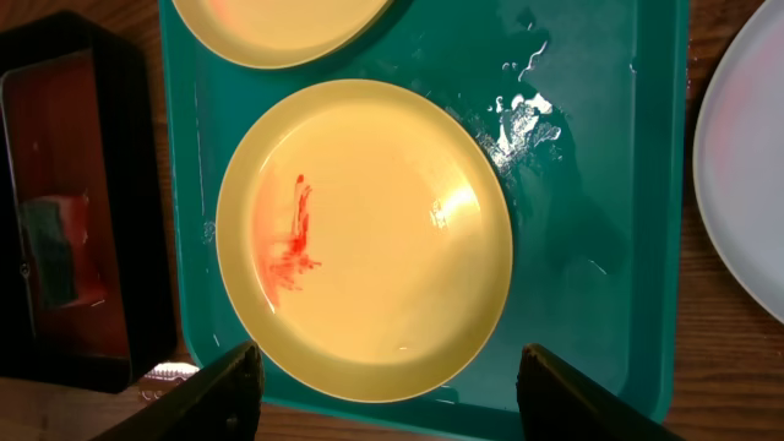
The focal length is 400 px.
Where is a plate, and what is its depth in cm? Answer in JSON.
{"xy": [363, 227], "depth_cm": 24.1}
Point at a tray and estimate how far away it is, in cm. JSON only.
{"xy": [554, 74], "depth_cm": 19.9}
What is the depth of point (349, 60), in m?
0.24
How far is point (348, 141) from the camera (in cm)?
23.9
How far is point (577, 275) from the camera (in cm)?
20.4
